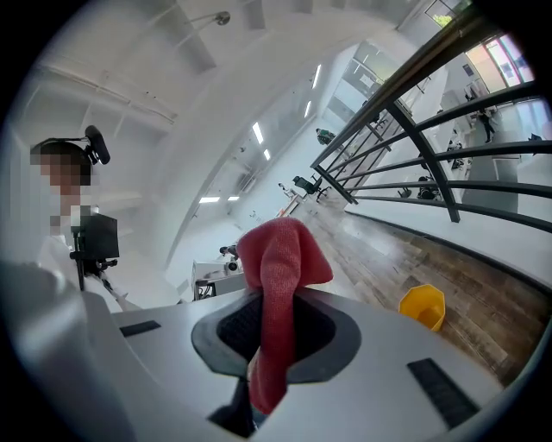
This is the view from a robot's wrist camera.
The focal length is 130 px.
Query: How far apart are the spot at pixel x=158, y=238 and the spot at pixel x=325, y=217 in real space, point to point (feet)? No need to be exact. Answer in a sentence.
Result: In the real scene, the spot at pixel x=158, y=238 and the spot at pixel x=325, y=217 are separated by 12 feet, point to point.
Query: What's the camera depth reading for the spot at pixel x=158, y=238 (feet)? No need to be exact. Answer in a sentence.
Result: As far as I can tell, the spot at pixel x=158, y=238 is 7 feet from the camera.
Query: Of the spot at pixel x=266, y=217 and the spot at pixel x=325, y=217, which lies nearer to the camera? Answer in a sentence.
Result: Of the spot at pixel x=266, y=217 and the spot at pixel x=325, y=217, the lower depth value goes to the spot at pixel x=325, y=217.
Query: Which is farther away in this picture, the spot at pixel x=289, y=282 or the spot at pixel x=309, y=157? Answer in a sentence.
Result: Of the spot at pixel x=289, y=282 and the spot at pixel x=309, y=157, the more remote from the camera is the spot at pixel x=309, y=157.
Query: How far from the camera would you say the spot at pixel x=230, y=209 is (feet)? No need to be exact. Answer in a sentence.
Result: The spot at pixel x=230, y=209 appears at a camera distance of 20 feet.
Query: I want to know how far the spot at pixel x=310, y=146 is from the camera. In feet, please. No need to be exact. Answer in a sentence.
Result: The estimated depth of the spot at pixel x=310, y=146 from the camera is 18 feet.
